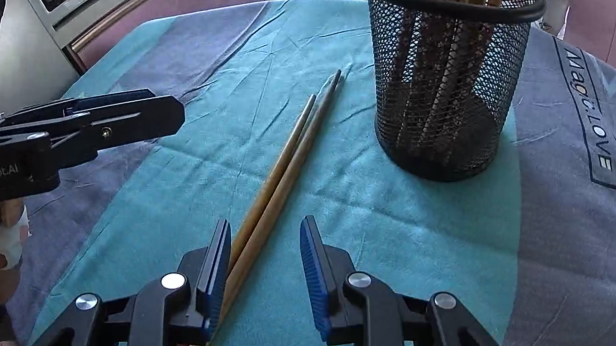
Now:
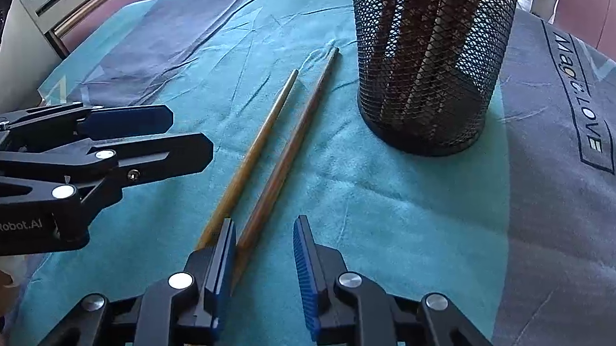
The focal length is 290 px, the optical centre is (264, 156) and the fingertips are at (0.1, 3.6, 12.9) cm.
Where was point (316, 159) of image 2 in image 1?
[334, 186]
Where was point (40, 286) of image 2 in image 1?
[58, 300]
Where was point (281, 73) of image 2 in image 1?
[300, 98]
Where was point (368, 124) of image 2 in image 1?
[386, 150]
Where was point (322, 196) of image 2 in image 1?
[340, 221]
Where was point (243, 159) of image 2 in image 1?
[263, 184]
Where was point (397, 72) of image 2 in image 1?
[414, 102]
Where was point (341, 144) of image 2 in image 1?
[359, 170]
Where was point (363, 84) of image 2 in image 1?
[380, 112]
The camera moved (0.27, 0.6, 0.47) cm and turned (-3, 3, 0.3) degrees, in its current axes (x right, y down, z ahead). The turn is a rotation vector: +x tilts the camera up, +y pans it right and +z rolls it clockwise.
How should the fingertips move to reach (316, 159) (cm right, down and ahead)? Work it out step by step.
Same point in image 1: (334, 186)
Lens distortion: too large to triangulate
Depth by eye ≈ 15.3 cm
Right of the camera = (x - centre x) * depth / focal length = (316 - 264) * 15.3 / 290 = 2.7 cm
Down from the camera = (y - centre y) * depth / focal length = (159 - 156) * 15.3 / 290 = 0.2 cm
Offset = (right, down, depth) - fingertips = (2.7, 0.2, 15.3) - (0.1, 3.6, 12.9) = (2.6, -3.4, 2.4) cm
Would the fingertips close on that exact spot? no
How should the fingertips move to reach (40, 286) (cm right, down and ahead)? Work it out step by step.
Same point in image 1: (58, 300)
Lens distortion: too large to triangulate
Depth by eye ≈ 14.4 cm
Right of the camera ≈ -15.9 cm
Down from the camera ≈ 9.2 cm
Offset = (right, down, depth) - fingertips = (-15.9, 9.2, 14.4) - (0.1, 3.6, 12.9) = (-16.0, 5.6, 1.5) cm
Would the fingertips close on that exact spot? no
